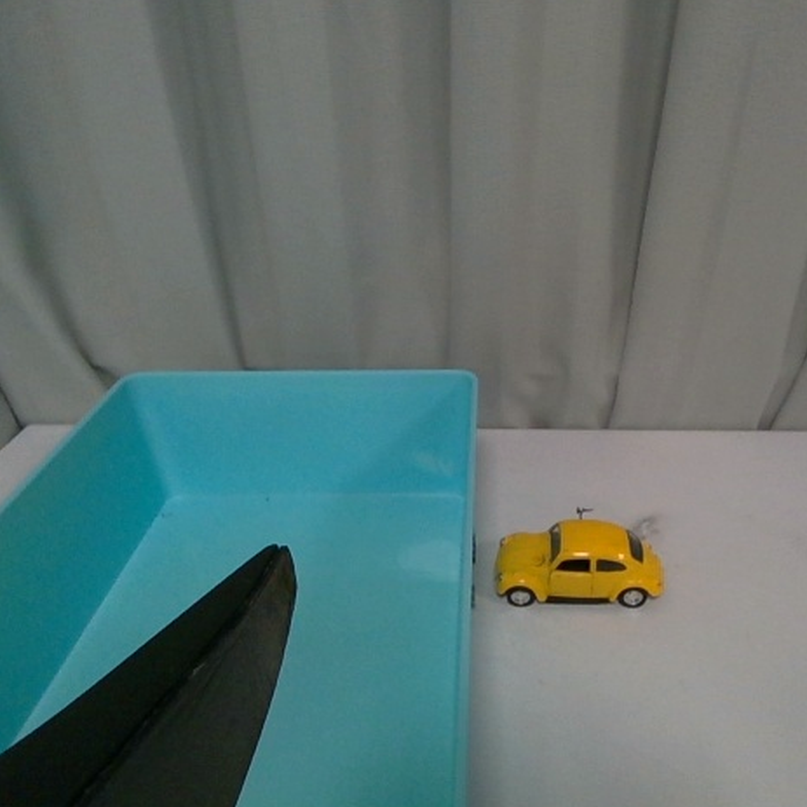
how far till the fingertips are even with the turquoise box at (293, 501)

Around 33.4 centimeters to go.

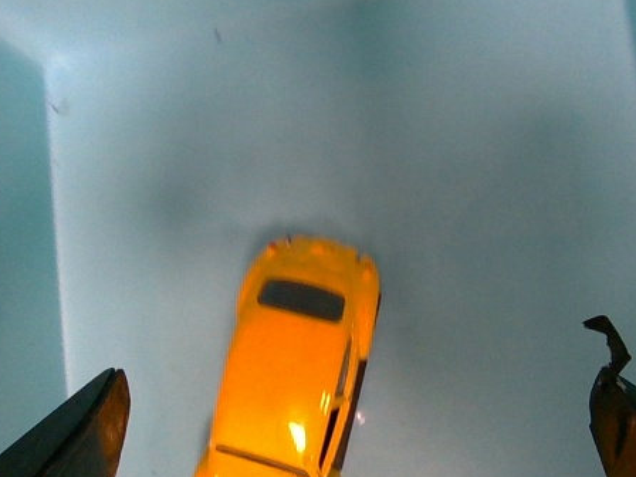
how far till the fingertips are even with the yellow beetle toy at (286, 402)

Around 3.8 centimeters to go.

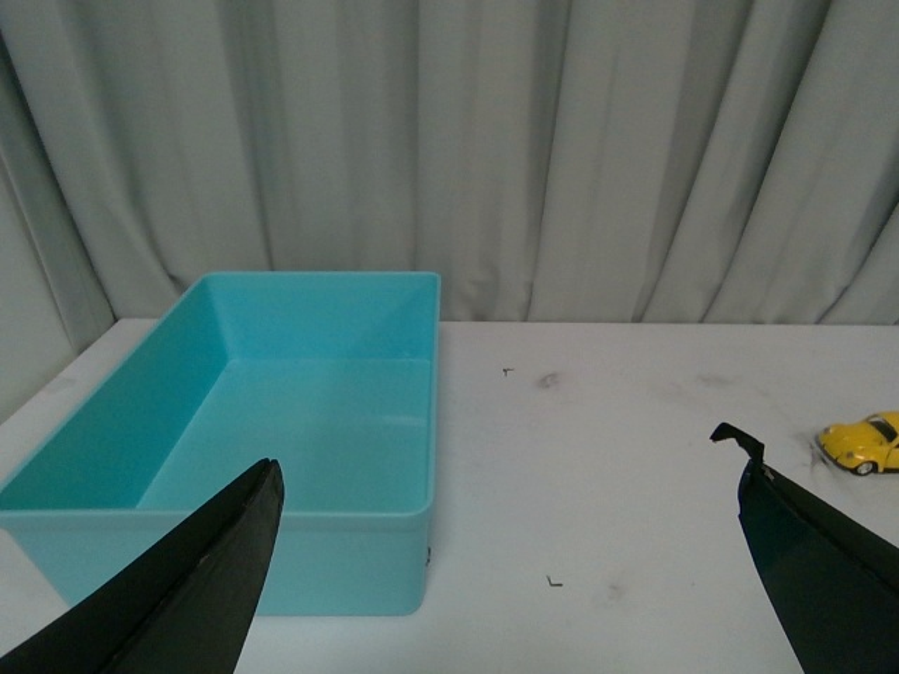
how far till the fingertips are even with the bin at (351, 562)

Around 13.8 centimeters to go.

